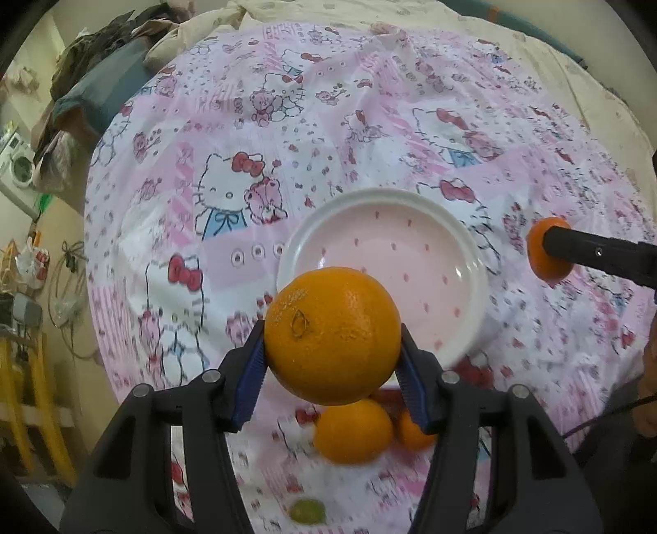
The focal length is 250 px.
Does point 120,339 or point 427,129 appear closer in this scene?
point 120,339

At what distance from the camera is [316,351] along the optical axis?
84mm

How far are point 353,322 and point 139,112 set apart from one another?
0.455 metres

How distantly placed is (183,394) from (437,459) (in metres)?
0.078

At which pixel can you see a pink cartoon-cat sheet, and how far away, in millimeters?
(370,136), 316 millimeters

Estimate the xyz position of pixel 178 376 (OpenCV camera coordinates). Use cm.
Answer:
(-14.0, 10.4, 18.7)

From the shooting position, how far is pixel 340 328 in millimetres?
85

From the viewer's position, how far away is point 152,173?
269 mm

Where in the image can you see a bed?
[554,54]

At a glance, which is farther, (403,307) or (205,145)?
(205,145)

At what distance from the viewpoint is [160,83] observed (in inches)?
11.51

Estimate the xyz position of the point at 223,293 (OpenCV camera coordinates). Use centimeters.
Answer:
(-10.1, 2.9, 22.6)

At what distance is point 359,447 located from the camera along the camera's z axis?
5.88 inches

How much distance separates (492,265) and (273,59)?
0.517 meters

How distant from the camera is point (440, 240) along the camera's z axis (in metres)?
0.252

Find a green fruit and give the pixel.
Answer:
(307, 510)

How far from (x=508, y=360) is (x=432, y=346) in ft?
0.302

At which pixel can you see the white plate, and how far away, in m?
(476,263), 0.222 m

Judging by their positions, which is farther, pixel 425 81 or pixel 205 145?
pixel 425 81

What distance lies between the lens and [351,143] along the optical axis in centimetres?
29.7

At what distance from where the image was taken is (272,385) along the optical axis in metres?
0.200
